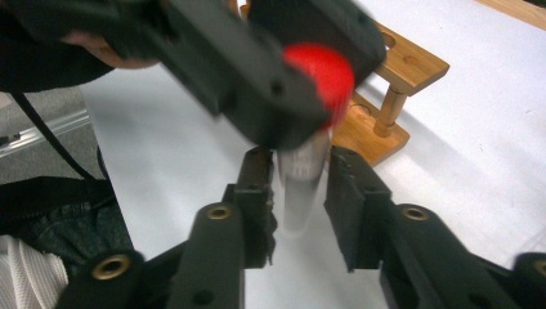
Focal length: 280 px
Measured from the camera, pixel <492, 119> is 26.2 cm away.
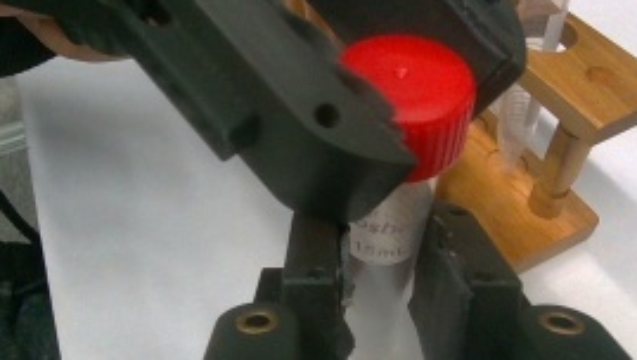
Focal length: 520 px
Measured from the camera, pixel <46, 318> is 28.9 cm away.
